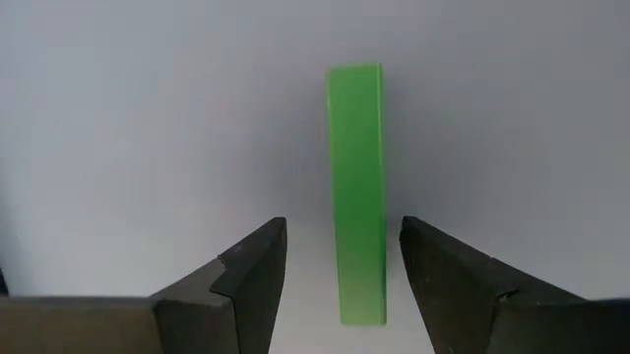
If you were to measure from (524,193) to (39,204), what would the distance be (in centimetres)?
18.8

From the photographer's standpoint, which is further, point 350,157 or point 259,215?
point 259,215

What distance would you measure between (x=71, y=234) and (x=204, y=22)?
10.7cm

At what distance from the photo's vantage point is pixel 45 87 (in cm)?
11.9

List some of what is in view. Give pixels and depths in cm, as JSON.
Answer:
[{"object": "long green brick", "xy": [356, 187], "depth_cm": 9.2}]

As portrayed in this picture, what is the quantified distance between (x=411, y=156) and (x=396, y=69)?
0.092ft

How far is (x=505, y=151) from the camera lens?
99mm

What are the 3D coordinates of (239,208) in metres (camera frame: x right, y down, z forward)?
(-0.029, 0.011, 0.120)

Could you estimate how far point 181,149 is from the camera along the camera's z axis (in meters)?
0.117

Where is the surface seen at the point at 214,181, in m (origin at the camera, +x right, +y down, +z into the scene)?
(-0.038, 0.001, 0.118)

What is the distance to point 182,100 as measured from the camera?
0.367ft

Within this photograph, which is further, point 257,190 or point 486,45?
point 257,190

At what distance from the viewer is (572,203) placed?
10.0cm

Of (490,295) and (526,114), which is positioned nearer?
(490,295)

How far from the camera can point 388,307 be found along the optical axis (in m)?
0.120

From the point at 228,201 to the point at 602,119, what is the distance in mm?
123

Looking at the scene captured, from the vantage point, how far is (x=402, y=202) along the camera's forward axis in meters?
0.109

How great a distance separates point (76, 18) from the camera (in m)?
0.110
